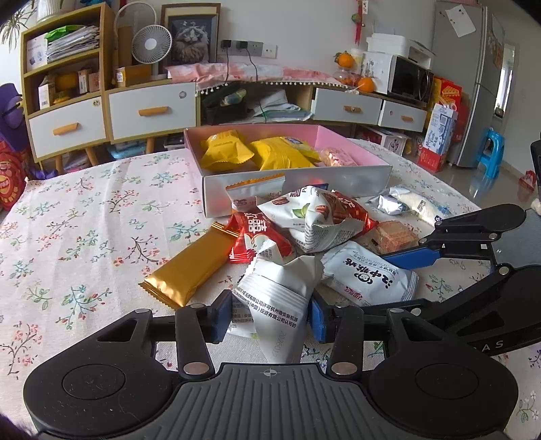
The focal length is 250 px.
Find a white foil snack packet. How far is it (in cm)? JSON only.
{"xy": [318, 220], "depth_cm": 18.0}
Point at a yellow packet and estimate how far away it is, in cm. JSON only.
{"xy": [224, 149], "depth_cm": 30.6}
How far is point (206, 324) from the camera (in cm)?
9.5
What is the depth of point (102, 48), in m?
0.592
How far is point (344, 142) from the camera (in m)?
0.391
